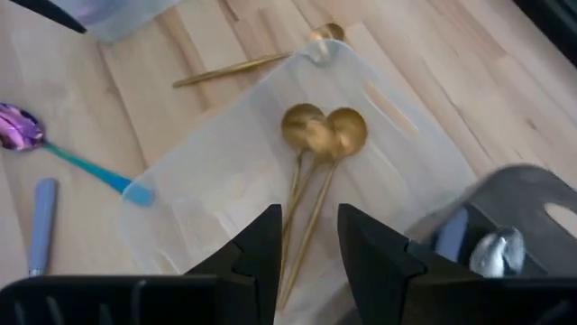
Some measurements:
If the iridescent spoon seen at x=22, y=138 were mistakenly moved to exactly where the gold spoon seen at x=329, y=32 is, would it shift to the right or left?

right

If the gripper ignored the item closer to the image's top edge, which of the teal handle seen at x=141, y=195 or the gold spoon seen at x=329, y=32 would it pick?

the teal handle

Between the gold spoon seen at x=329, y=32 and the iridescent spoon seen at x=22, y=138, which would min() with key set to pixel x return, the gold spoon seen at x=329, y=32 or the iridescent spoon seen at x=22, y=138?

the iridescent spoon

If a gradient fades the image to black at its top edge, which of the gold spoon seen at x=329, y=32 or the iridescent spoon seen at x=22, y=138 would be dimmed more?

the gold spoon

